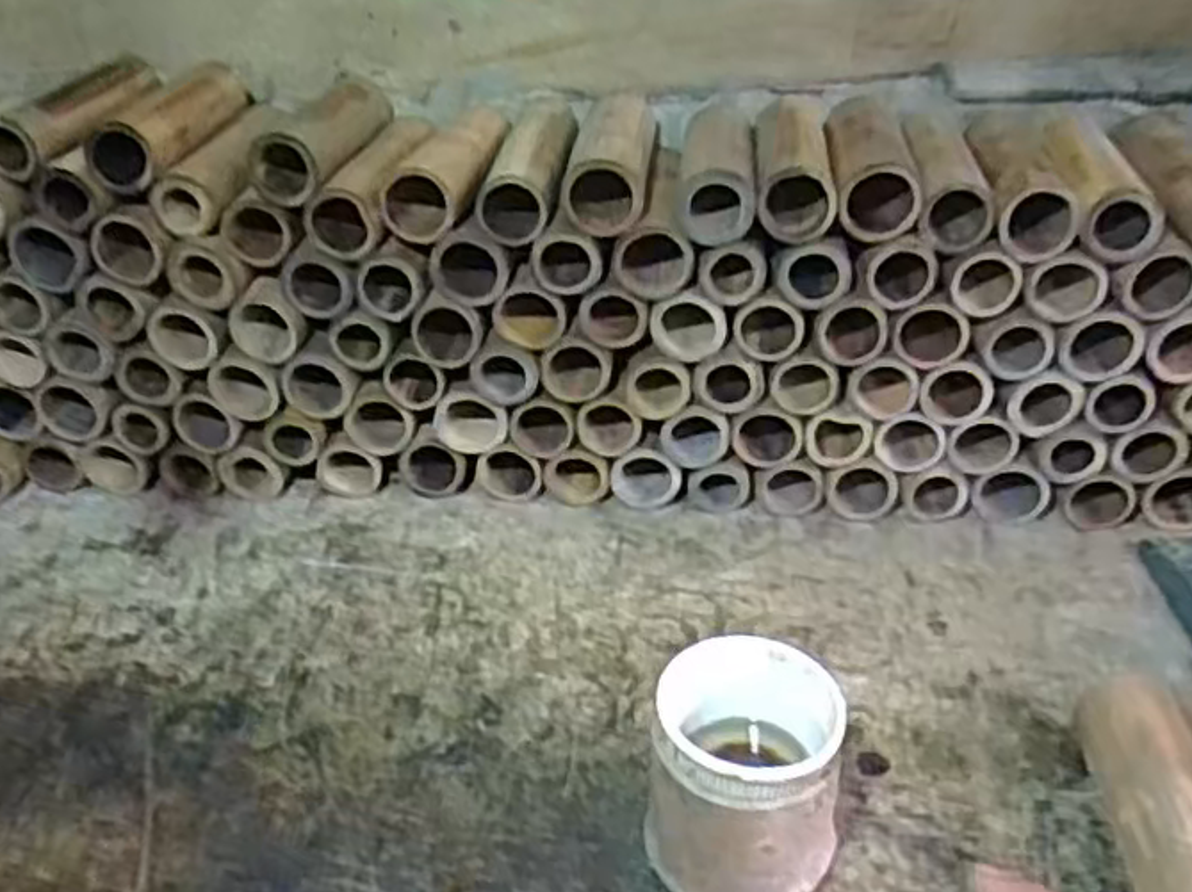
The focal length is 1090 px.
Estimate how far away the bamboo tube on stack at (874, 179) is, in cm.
81.6
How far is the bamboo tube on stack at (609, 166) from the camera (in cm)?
83.4
